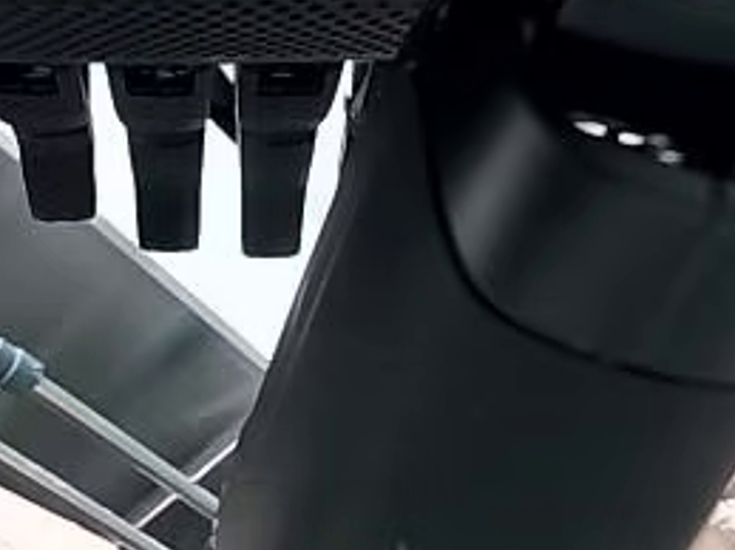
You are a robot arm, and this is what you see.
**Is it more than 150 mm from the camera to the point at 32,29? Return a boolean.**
False

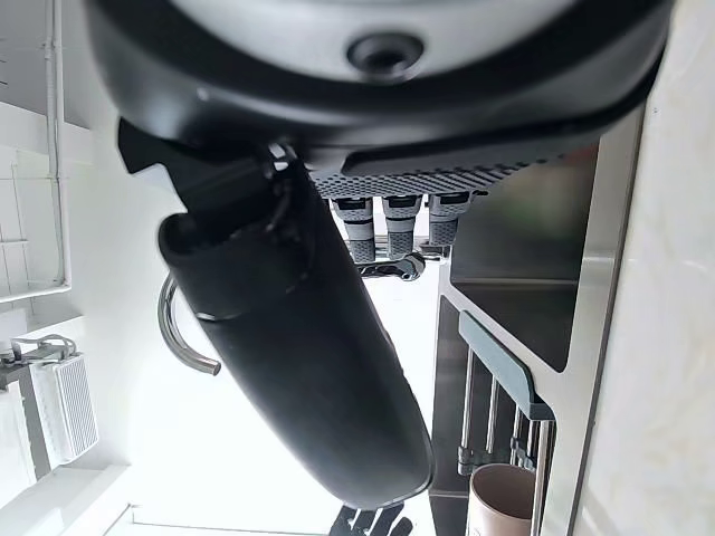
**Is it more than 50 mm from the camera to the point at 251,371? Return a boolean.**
True

